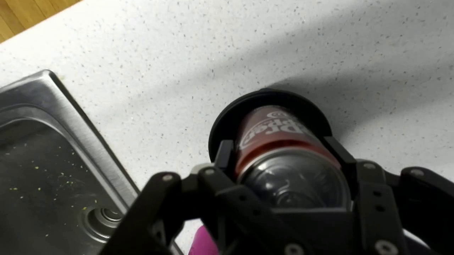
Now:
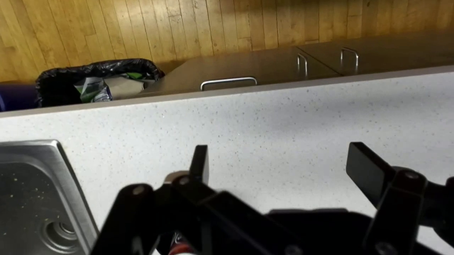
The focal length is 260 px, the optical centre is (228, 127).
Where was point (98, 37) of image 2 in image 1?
hidden
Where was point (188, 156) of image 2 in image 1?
[226, 39]
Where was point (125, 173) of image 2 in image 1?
[148, 94]
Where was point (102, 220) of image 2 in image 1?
[139, 172]
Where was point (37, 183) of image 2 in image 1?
[45, 142]
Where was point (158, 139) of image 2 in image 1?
[178, 23]
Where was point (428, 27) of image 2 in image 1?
out of view
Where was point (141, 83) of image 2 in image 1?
hidden
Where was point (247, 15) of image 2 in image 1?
out of view
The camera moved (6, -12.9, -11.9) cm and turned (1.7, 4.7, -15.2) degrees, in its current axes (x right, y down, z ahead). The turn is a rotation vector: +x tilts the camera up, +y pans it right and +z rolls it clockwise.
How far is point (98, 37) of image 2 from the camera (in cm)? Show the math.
Same point in image 1: hidden, so can't triangulate
Depth ≈ 116.0 cm
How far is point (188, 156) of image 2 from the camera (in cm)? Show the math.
Same point in image 1: (226, 39)
Lens distortion: small
With the camera's turn undone = (226, 39) rotated by (-1.7, -4.7, 15.2) degrees = (227, 47)
Parallax in y = 47 - 156 = -109 px
Pixels from centre = 47 - 127 = -80 px
Depth = (focal length * move down - pixels from centre * move ahead) / parallax = (260 * (-12.9) - (-80) * (-11.9)) / (-109) = (-3354 - 952) / (-109) = -4306 / (-109) = 39.5 cm
